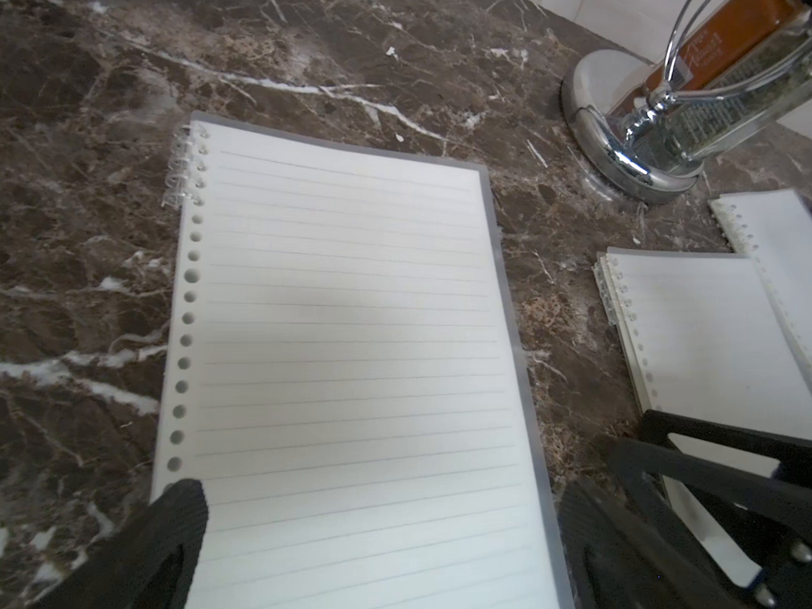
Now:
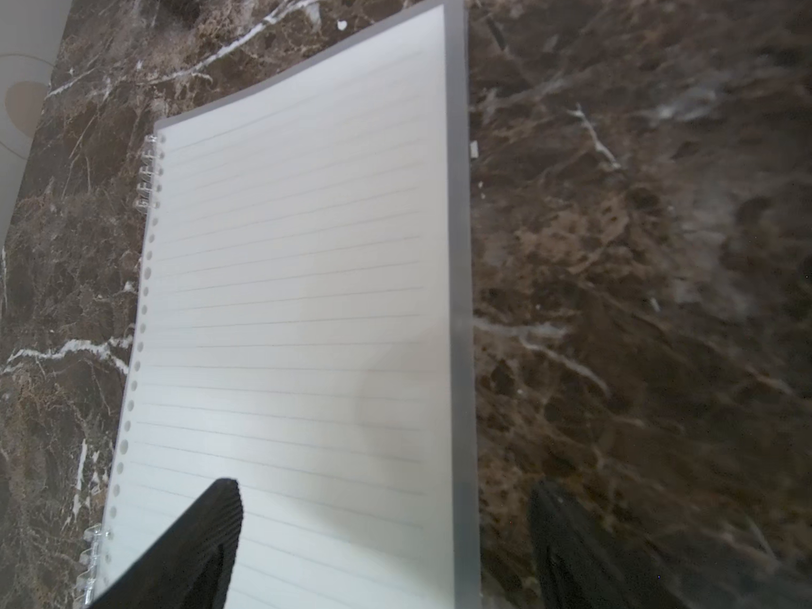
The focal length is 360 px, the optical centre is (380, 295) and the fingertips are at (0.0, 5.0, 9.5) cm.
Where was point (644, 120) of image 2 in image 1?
[558, 266]
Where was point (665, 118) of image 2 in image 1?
[564, 267]
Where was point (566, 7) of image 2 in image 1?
[523, 202]
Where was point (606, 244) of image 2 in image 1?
[555, 315]
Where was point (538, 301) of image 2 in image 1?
[536, 339]
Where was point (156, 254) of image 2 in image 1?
[206, 256]
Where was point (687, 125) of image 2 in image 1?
[570, 273]
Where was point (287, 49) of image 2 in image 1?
[350, 126]
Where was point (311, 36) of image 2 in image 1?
[373, 129]
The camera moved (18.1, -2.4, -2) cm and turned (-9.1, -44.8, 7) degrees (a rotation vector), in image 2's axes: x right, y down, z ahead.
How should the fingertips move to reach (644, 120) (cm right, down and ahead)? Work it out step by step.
Same point in image 1: (558, 266)
Lens distortion: small
Corrected for the turn = (558, 266) rotated by (9.1, 44.8, -7) degrees = (1464, -13)
Parallax in x = 1464 - 644 = 820 px
Pixels from centre = 1464 - 380 = 1084 px
Depth = (focal length * move right - pixels from centre * move ahead) / parallax = (360 * 18.1 - 1084 * (-2)) / 820 = (6516 - (-2168)) / 820 = 8684 / 820 = 10.6 cm
Right of the camera ≈ 7.8 cm
Down from the camera ≈ -4.8 cm
From the fingertips = (right, down, depth) - fingertips = (7.8, -4.8, 10.6) - (0.0, 5.0, 9.5) = (7.8, -9.8, 1.1) cm
Between the fingers? no
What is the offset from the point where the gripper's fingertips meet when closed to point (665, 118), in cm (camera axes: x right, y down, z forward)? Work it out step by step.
Same point in image 1: (564, 267)
Lens distortion: small
Corrected for the turn = (564, 267) rotated by (9.1, 44.8, -7) degrees = (1516, -22)
Parallax in x = 1516 - 665 = 851 px
Pixels from centre = 1516 - 380 = 1136 px
Depth = (focal length * move right - pixels from centre * move ahead) / parallax = (360 * 18.1 - 1136 * (-2)) / 851 = (6516 - (-2272)) / 851 = 8788 / 851 = 10.3 cm
Right of the camera ≈ 8.2 cm
Down from the camera ≈ -4.8 cm
From the fingertips = (right, down, depth) - fingertips = (8.2, -4.8, 10.3) - (0.0, 5.0, 9.5) = (8.2, -9.8, 0.8) cm
Between the fingers? no
